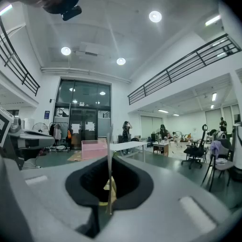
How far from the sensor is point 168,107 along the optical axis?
432.2 centimetres

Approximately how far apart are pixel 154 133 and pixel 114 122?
12.550 feet

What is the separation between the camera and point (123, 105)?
16.105 ft

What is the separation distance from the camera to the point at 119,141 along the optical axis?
3871 mm

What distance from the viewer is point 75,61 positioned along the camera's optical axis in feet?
9.60

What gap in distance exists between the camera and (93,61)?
3.28 m

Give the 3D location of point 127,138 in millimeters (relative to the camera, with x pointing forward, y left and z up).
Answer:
(3339, -332, -815)

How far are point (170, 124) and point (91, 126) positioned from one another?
642.6cm

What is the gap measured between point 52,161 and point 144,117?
622.1cm

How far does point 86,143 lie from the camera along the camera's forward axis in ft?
2.71

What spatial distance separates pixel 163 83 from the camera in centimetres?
280.5

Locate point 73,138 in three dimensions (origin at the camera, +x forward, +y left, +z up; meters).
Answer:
(3.416, 2.640, -1.006)

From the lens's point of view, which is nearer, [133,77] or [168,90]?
[168,90]

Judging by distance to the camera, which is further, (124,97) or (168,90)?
(124,97)

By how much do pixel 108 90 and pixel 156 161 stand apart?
500.9 centimetres

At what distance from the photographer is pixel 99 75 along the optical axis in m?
4.22

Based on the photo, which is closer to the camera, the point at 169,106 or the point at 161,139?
the point at 161,139
